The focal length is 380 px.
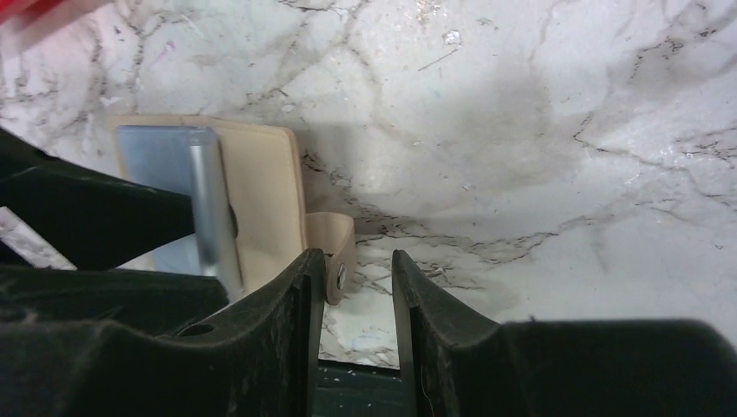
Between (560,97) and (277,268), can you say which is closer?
(560,97)

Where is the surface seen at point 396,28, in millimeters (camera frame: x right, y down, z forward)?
(10, -73, 151)

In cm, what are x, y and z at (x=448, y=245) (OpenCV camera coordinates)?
(3.6, 1.6, 17.5)

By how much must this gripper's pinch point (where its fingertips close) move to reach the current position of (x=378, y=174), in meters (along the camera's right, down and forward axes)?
(0.009, -0.036, 0.027)

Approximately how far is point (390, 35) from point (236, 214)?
111 mm

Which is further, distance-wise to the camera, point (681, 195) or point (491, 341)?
point (681, 195)

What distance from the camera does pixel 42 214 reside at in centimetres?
17.0

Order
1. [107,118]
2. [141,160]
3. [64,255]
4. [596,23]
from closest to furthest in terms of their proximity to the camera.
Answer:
[596,23] < [64,255] < [141,160] < [107,118]

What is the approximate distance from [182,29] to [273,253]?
0.404ft

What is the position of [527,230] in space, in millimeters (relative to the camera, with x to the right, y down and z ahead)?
(66, 8, 159)

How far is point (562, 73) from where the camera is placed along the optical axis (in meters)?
0.134

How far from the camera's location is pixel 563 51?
0.433 ft

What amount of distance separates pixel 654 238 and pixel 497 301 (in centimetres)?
6.7

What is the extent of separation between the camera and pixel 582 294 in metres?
0.159

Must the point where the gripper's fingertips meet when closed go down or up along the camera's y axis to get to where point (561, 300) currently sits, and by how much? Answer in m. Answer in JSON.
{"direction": "down", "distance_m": 0.020}

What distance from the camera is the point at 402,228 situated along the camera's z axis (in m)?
0.181

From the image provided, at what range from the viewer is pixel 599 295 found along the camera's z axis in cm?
15.6

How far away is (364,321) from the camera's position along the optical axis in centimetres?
21.1

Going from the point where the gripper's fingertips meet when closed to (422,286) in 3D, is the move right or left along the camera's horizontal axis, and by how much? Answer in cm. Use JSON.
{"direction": "right", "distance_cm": 1.9}

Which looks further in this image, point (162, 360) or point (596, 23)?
point (596, 23)

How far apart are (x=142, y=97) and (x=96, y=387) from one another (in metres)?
0.227

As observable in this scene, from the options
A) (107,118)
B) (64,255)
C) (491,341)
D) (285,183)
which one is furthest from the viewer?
(107,118)

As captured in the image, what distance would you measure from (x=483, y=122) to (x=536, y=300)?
0.271 ft

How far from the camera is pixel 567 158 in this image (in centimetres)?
14.3

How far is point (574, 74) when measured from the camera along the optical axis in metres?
0.133

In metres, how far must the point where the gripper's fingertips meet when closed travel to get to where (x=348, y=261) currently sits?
0.041

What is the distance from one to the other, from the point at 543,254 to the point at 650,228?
0.039m
